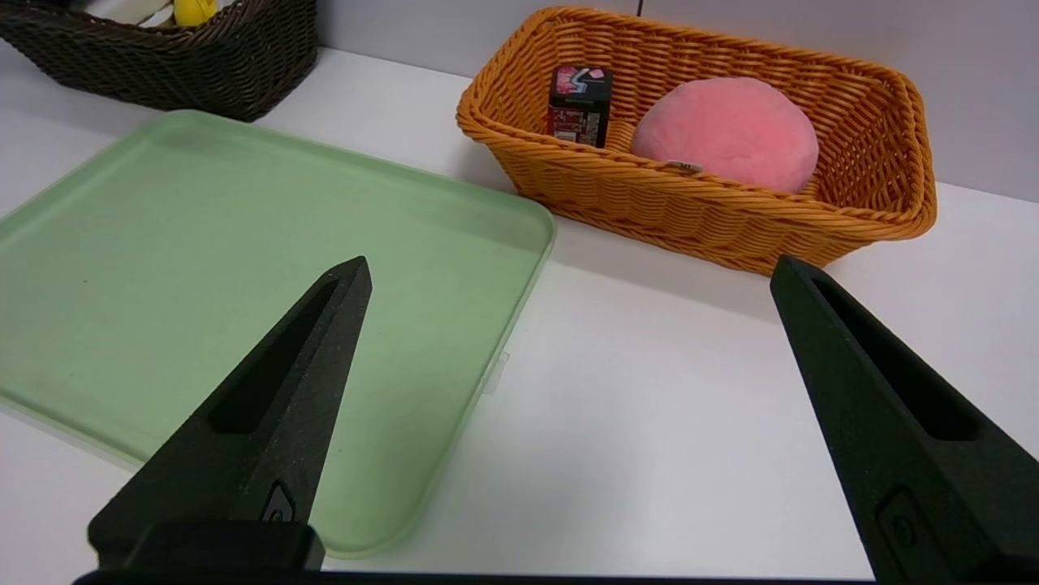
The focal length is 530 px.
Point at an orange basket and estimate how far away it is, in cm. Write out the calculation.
Location: (690, 208)
Endpoints: (460, 100), (935, 190)
Size in the image = sqrt((935 - 460)^2 + (190 - 100)^2) = 483 px
Actual size: about 28.9 cm
Depth = focal length * actual size / size in the image = 530 * 28.9 / 483 = 31.7 cm
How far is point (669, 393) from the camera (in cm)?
31.3
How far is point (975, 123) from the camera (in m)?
0.40
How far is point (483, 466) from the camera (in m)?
0.28
